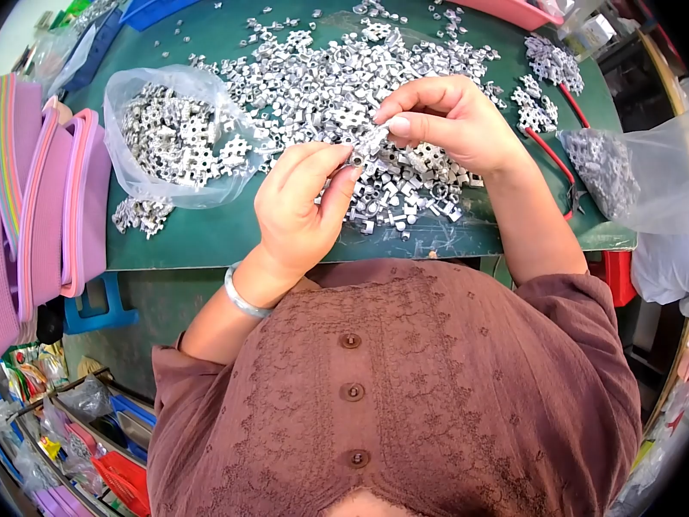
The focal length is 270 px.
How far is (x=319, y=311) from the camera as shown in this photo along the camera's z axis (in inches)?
7.77

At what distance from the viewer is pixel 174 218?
303 millimetres

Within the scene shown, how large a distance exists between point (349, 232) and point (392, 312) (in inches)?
5.01

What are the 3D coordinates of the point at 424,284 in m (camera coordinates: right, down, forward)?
(0.064, 0.021, 0.203)

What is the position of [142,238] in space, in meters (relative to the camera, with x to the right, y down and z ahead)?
(-0.298, -0.030, 0.307)

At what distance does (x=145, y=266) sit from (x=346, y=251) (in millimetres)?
299

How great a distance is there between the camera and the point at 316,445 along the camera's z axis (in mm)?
128

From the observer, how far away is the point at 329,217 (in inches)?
7.61

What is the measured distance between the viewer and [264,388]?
0.156 metres

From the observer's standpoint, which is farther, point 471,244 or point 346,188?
point 471,244

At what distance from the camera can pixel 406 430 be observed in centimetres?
12.8

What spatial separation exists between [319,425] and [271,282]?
124 millimetres

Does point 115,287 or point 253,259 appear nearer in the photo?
point 253,259

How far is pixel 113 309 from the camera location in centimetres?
92.6

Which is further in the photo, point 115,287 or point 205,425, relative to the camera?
point 115,287

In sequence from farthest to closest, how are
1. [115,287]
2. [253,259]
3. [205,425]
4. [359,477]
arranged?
[115,287]
[253,259]
[205,425]
[359,477]

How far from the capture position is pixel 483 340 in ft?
0.515

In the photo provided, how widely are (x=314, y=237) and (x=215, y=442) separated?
0.535ft

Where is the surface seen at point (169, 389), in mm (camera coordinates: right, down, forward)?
(-162, 124, 185)

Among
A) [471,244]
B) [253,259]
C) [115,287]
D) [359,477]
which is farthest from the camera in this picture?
[115,287]

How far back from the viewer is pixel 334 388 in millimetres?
152

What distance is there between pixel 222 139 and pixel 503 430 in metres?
0.397

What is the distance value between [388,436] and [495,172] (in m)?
0.206
